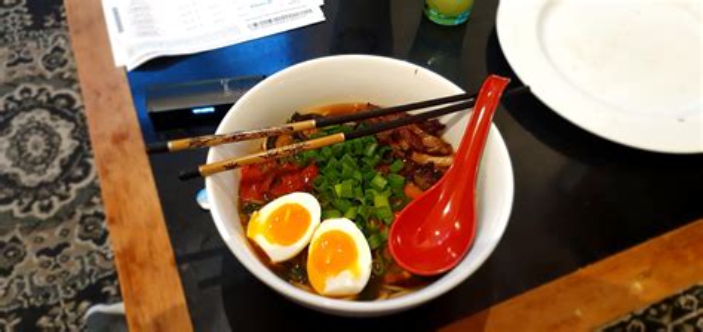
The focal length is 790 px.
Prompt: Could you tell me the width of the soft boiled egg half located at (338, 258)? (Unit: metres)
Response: 0.039

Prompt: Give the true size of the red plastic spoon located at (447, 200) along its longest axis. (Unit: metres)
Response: 0.140

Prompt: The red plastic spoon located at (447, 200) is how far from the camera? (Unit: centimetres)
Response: 51.6

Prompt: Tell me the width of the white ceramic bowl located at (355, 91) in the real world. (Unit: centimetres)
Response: 20.3

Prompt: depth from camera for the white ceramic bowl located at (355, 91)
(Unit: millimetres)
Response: 565

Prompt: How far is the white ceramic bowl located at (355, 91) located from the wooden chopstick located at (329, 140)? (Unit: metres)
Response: 0.078

